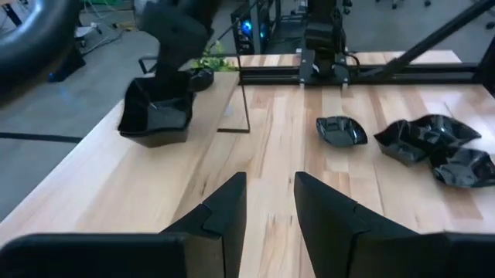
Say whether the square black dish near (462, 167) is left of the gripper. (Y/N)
N
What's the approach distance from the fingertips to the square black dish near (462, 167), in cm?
Around 26.2 cm
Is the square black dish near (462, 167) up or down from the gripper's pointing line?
Down
